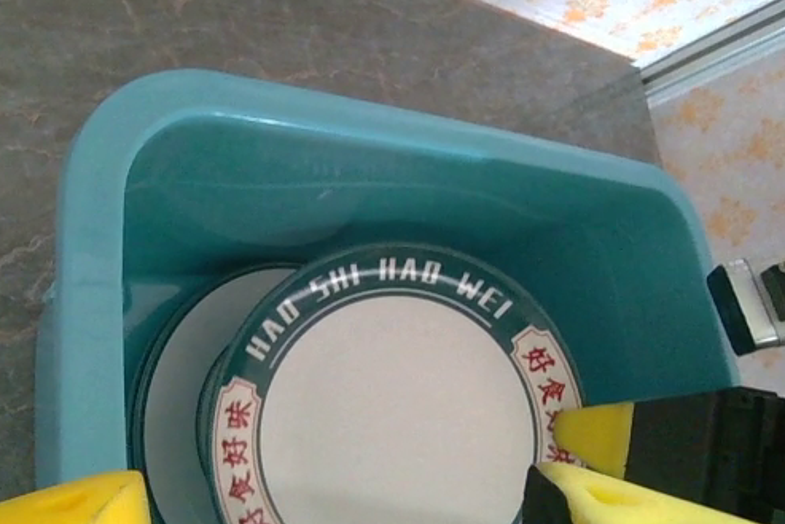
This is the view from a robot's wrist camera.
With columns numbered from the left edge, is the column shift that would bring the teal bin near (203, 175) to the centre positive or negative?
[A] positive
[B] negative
[A] positive
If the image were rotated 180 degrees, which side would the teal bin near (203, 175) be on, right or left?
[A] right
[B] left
[A] right
